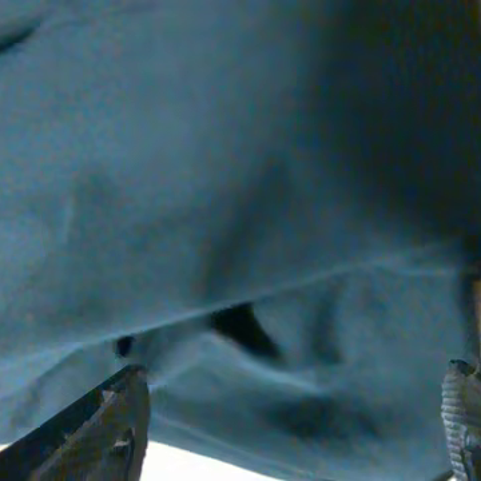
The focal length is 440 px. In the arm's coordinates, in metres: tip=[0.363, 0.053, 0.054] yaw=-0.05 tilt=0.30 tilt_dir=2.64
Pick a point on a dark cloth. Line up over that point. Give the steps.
Dark cloth: at (269, 267)
Spot straight below the gripper: (339, 291)
Error right in the picture ≈ -0.024 m
Error up in the picture ≈ 0.007 m
Picture right, in the arm's axes = (cos(yaw), sin(yaw)) = (cos(-0.05), sin(-0.05)) = (0.999, -0.050)
Picture up, in the arm's axes = (-sin(yaw), cos(yaw)) = (0.050, 0.999)
Move = error right * picture right + error up * picture up = -0.024 * (0.999, -0.050) + 0.007 * (0.050, 0.999) = (-0.024, 0.008) m
New position = tip + move = (0.363, 0.053) + (-0.024, 0.008) = (0.339, 0.061) m
Length of the move = sqrt((-0.024)^2 + 0.008^2) = 0.025 m
Already lined up (within 0.02 m)? 0.025 >= 0.02, so no
